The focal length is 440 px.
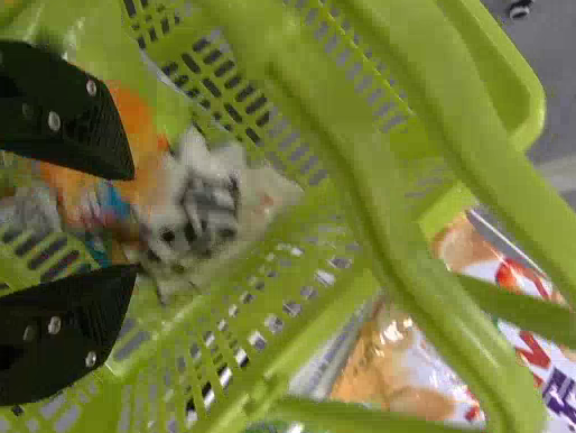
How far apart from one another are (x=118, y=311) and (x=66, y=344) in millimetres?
30

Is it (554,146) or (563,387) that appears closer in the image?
(563,387)

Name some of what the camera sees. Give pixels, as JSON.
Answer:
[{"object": "orange pack", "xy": [137, 134]}]

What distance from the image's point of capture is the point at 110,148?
15.9 centimetres

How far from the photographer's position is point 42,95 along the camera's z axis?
12.7cm

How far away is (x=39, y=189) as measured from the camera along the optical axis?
0.863 feet

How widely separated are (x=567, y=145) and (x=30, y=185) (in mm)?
1395

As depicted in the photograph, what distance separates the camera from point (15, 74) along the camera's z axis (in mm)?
118

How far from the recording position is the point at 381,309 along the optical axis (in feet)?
1.113

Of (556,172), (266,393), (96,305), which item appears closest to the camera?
(96,305)

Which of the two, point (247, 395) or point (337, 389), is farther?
point (337, 389)

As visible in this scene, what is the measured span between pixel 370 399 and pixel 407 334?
0.059 metres

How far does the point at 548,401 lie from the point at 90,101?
371 millimetres

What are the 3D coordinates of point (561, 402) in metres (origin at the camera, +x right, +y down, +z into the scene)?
(0.210, 0.143, 0.335)

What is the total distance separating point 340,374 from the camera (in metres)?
0.337

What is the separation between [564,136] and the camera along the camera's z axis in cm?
126.3

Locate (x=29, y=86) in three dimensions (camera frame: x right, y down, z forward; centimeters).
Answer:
(-7.2, -3.6, 12.3)

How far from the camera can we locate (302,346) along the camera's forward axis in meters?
0.197
